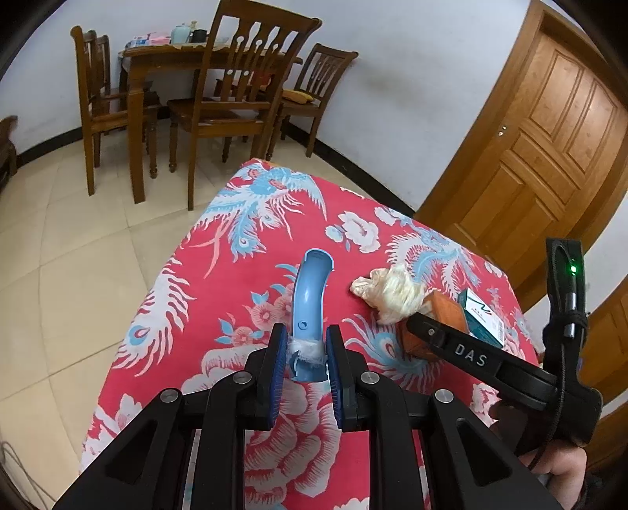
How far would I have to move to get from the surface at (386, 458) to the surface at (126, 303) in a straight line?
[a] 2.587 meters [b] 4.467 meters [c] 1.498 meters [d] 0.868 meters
d
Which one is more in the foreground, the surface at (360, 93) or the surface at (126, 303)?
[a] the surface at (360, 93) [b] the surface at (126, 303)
b
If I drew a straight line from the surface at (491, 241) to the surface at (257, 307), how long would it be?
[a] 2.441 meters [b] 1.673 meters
b
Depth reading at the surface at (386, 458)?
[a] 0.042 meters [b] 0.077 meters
a
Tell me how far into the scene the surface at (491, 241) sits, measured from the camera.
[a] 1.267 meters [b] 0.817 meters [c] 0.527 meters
a
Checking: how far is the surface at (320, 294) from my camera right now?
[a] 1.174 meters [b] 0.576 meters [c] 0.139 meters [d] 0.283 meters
c
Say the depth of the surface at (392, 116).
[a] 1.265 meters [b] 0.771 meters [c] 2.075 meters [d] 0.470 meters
a
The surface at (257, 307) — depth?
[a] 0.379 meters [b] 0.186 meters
b
